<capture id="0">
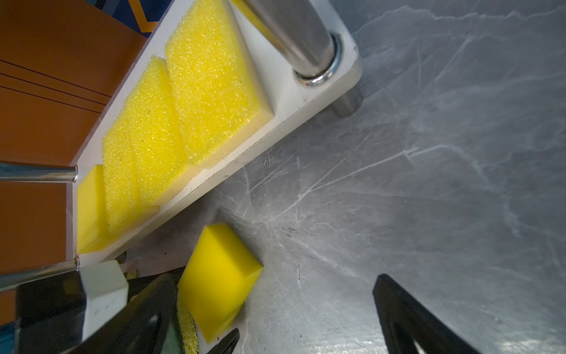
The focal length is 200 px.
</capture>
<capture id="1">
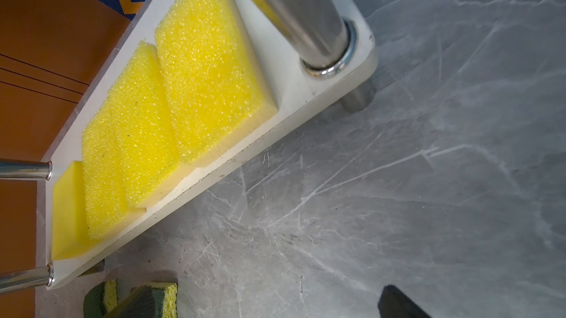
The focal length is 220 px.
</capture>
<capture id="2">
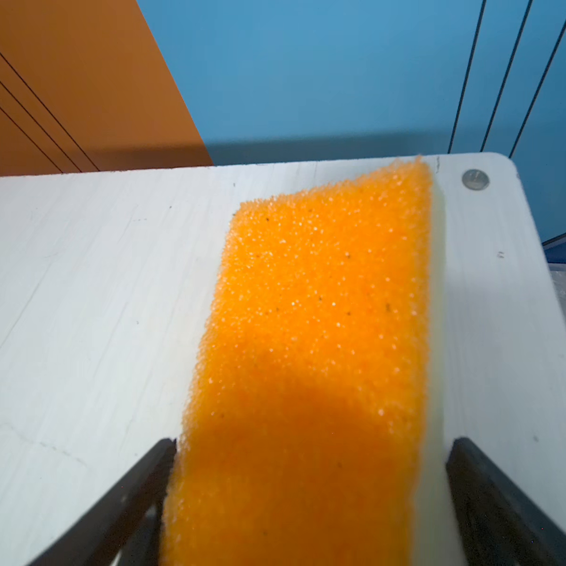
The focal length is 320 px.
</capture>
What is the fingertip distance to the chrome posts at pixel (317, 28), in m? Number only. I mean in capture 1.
0.11
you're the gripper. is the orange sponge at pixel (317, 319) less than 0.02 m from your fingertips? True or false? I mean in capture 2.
false
